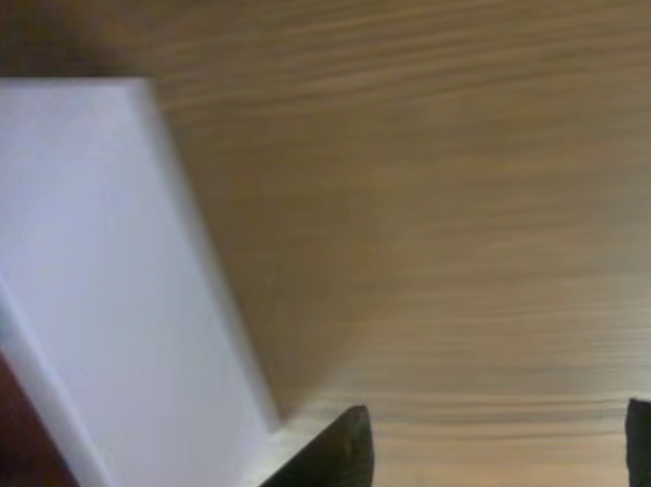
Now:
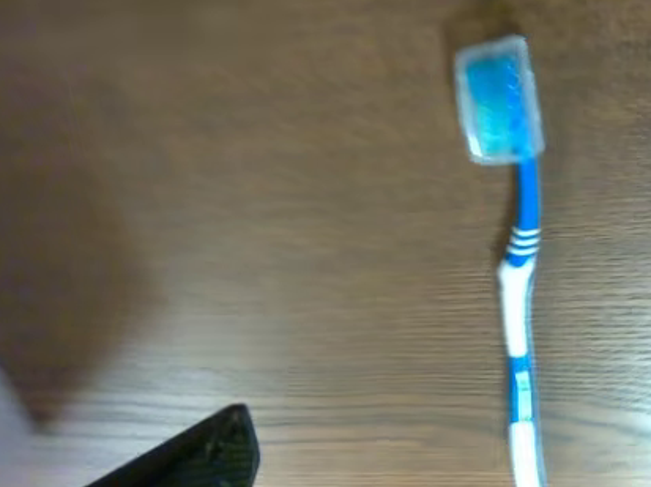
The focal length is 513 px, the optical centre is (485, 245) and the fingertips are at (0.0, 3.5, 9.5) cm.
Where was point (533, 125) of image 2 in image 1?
out of view
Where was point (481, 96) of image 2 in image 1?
out of view
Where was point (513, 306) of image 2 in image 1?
out of view
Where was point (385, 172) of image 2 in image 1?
[642, 186]
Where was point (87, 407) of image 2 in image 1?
[326, 405]
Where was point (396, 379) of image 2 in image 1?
[626, 375]
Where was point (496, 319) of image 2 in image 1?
out of view
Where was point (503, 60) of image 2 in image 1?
out of view
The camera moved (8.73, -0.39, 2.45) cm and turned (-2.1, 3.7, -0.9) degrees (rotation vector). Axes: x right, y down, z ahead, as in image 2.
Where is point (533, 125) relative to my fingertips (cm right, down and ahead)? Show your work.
Match in image 1: out of view, so can't triangulate
Estimated depth ≈ 16.7 cm
Right of the camera = (x − centre x) × depth / focal length = (533 − 485) × 16.7 / 513 = 1.6 cm
Down from the camera = (y − centre y) × depth / focal length = (125 − 245) × 16.7 / 513 = -3.9 cm
Offset = (right, down, depth) − fingertips = (1.6, -3.9, 16.7) − (0.0, 3.5, 9.5) = (1.6, -7.4, 7.2) cm
Between the fingers? no
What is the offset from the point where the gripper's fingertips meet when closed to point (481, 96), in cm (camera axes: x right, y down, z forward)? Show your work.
Match in image 1: out of view, so can't triangulate
Estimated depth ≈ 16.1 cm
Right of the camera = (x − centre x) × depth / focal length = (481 − 485) × 16.1 / 513 = -0.1 cm
Down from the camera = (y − centre y) × depth / focal length = (96 − 245) × 16.1 / 513 = -4.7 cm
Offset = (right, down, depth) − fingertips = (-0.1, -4.7, 16.1) − (0.0, 3.5, 9.5) = (-0.1, -8.2, 6.6) cm
Between the fingers? no
